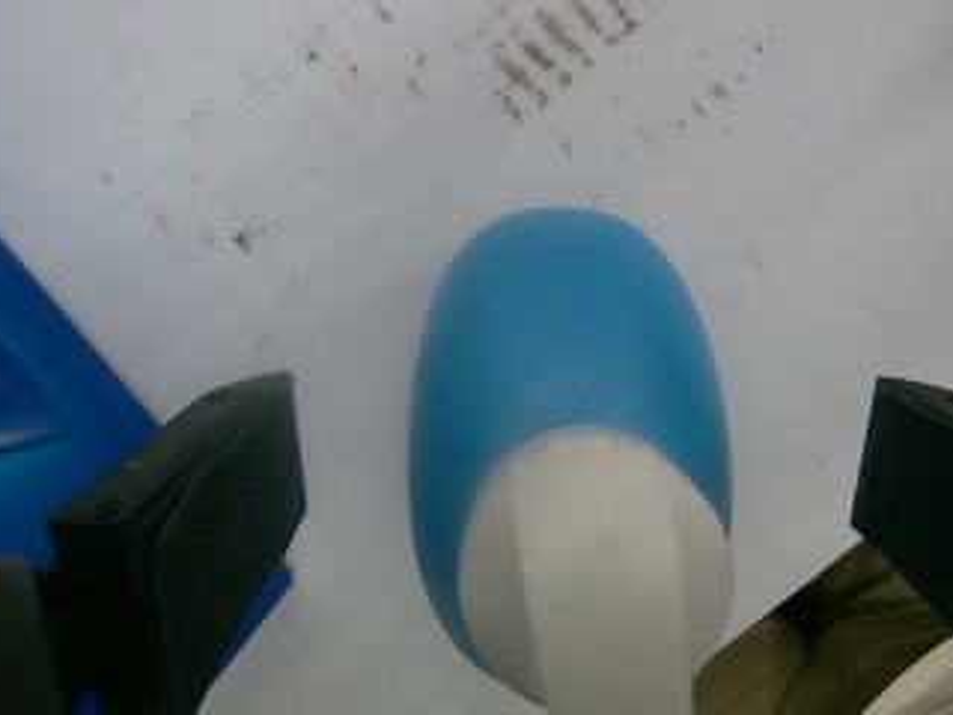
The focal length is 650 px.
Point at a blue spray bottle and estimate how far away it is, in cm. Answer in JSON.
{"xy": [570, 478], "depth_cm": 7.4}
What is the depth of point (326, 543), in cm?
26.7
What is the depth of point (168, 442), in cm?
7.5
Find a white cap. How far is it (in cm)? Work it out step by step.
Pixel: (597, 555)
Edge pixels: (460, 570), (731, 570)
Apparent size = 731 − 460 = 271 px
True size ≈ 3.1 cm
Depth = focal length × true size ÷ apparent size = 650 × 3.1 ÷ 271 = 7.4 cm
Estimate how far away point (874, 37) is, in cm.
25.1
